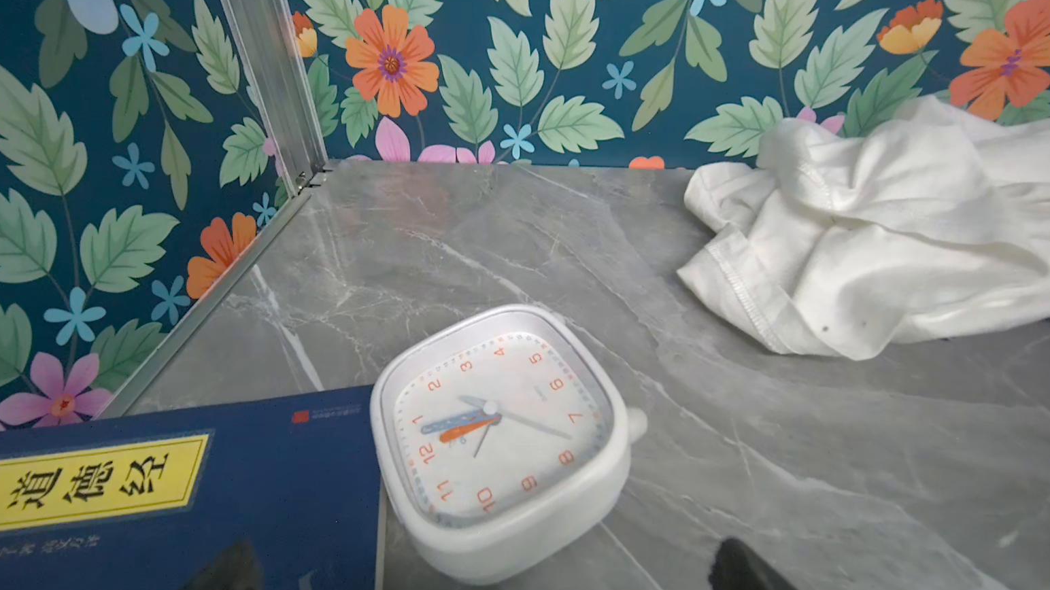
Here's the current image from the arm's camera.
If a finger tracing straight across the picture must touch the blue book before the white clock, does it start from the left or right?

left

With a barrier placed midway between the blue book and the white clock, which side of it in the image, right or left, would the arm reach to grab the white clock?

right

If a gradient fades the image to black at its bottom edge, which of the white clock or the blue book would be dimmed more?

the blue book

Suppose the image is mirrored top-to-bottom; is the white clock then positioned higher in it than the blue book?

no

